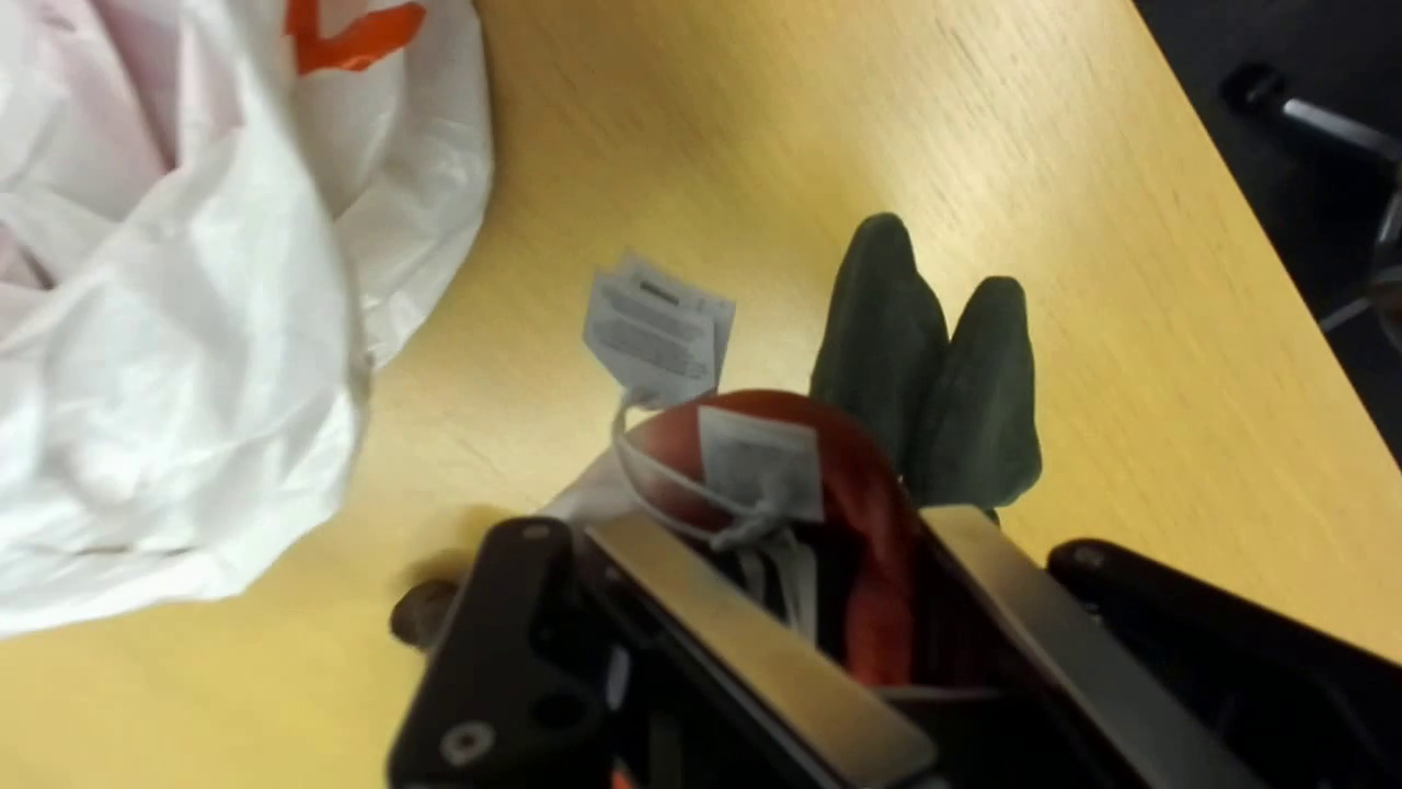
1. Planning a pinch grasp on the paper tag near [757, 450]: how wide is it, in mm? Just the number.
14
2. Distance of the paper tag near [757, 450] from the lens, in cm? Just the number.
12.8
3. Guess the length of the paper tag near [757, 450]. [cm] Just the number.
1.9
